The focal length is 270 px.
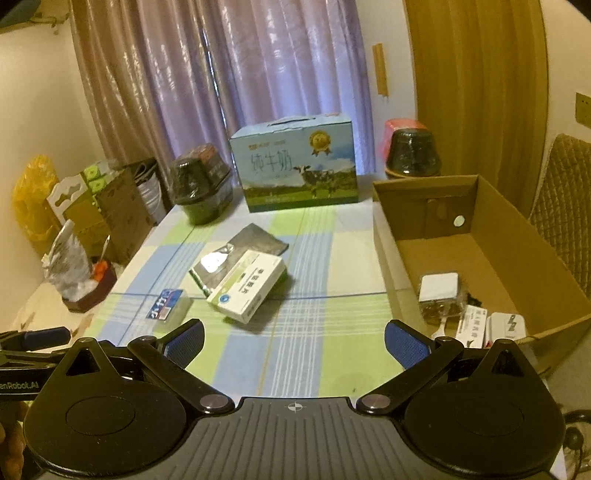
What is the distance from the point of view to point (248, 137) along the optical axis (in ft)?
1.85

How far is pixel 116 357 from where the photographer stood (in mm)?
72

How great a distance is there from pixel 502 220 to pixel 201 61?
1.56 metres

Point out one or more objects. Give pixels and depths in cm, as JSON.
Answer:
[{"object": "open cardboard box", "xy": [392, 236], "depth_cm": 31.6}, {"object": "small white printed packet", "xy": [471, 327], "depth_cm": 30.0}]

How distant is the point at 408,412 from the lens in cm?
5.1

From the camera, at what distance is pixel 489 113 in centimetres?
57.9

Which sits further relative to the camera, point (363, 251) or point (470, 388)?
point (363, 251)

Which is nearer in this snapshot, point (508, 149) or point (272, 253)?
point (272, 253)

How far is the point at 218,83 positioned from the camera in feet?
4.18

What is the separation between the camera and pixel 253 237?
0.52 meters

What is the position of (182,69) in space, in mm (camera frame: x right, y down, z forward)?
(-635, -1064, 1234)

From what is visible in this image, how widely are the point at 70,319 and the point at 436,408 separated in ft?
4.37

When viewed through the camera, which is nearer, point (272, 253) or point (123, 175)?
point (272, 253)

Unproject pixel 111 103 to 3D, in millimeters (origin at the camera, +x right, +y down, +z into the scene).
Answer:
(-1249, -1042, 1385)

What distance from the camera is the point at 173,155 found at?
1560 millimetres

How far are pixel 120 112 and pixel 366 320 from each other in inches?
77.23

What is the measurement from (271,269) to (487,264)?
0.38m

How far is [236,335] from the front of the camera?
0.41m
